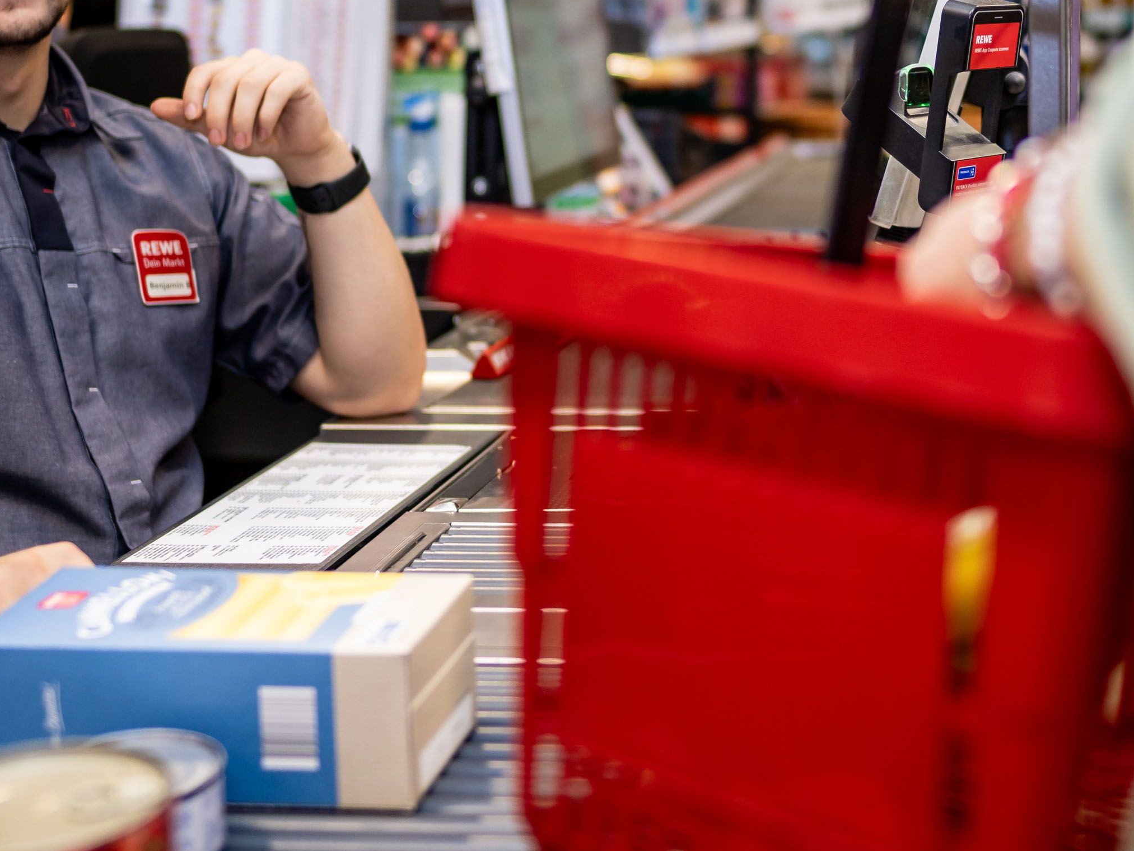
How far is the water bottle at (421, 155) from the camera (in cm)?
350.2
